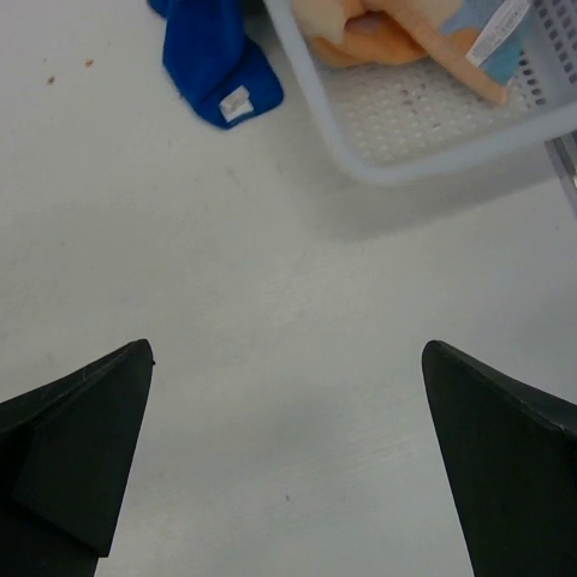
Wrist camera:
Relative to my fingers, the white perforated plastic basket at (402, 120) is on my right.
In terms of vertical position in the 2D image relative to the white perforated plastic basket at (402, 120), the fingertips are further down.
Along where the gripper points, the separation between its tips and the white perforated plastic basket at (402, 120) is 29 cm.
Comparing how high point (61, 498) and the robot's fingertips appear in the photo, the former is lower.
